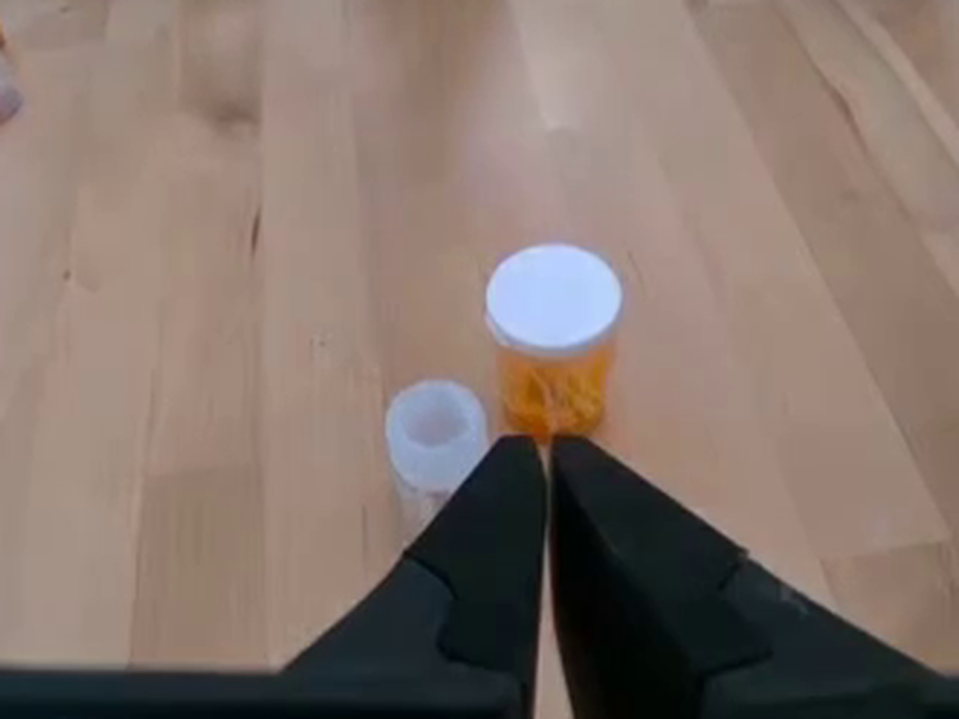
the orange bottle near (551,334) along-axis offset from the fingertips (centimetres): 18.7
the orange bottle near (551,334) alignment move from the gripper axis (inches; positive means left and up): [-0.9, -2.1]
